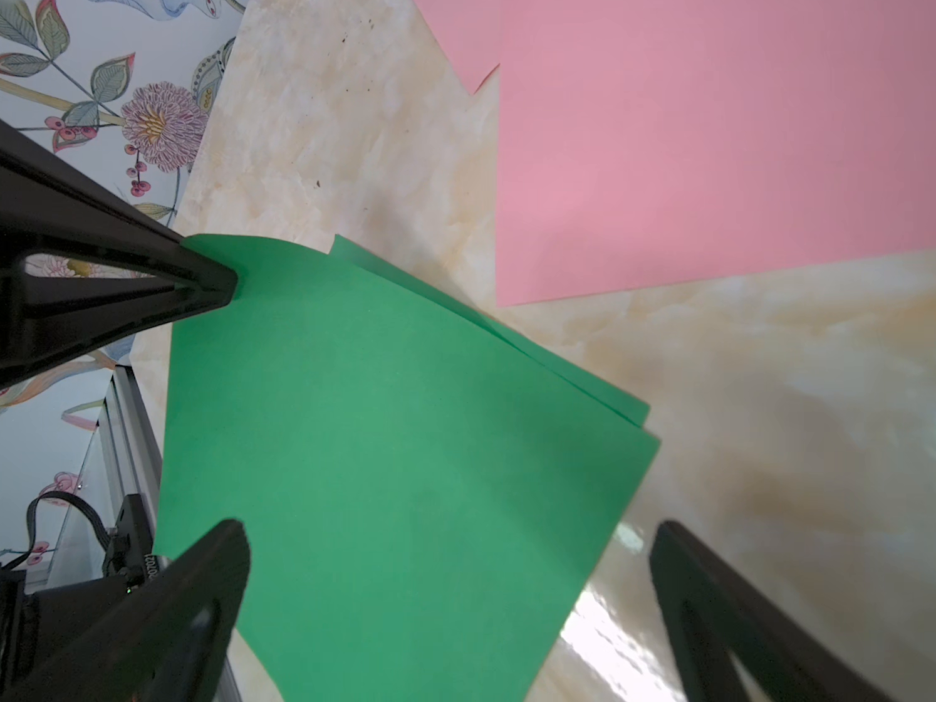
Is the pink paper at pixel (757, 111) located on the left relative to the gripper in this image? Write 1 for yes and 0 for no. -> 0
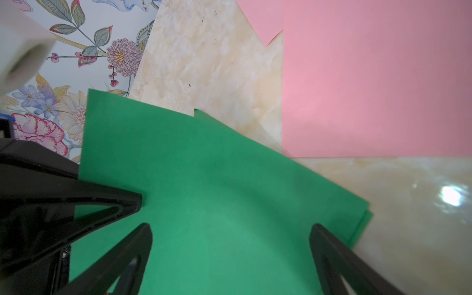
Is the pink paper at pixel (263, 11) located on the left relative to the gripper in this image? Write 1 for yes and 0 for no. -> 0
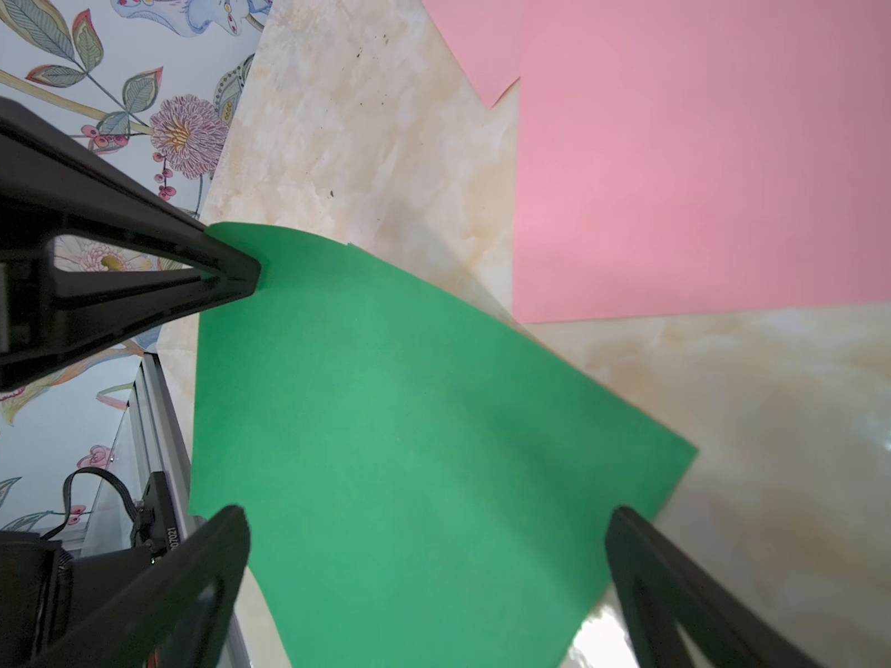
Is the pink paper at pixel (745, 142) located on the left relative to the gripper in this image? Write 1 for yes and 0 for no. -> 0
